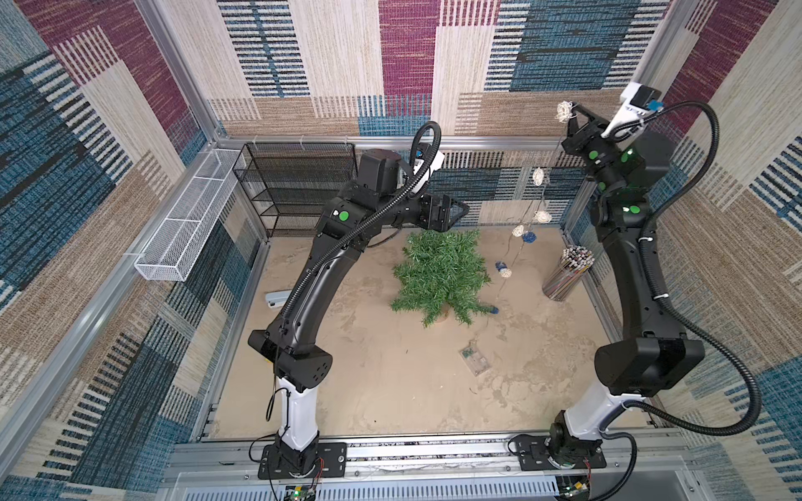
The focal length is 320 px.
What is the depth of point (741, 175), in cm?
61.9
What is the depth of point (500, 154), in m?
1.036
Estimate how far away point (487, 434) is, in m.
0.805
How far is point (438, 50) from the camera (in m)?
0.786
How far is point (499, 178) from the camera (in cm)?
111.3
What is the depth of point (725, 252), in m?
0.652
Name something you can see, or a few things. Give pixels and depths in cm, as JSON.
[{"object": "clear battery box", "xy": [471, 354], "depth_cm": 90.7}, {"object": "small green christmas tree", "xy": [434, 279], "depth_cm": 71.5}, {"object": "black mesh shelf rack", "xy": [286, 184], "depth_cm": 110.3}]
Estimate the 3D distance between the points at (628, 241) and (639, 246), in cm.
1.6
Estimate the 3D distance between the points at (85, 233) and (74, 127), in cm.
18.3
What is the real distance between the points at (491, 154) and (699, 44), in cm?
52.0
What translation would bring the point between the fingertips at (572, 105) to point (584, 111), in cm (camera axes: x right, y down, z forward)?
0.9, 2.4, -2.7
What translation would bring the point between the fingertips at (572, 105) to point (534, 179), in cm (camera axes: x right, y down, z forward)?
-5.3, 13.5, 5.1
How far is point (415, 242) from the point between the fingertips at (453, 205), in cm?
16.1
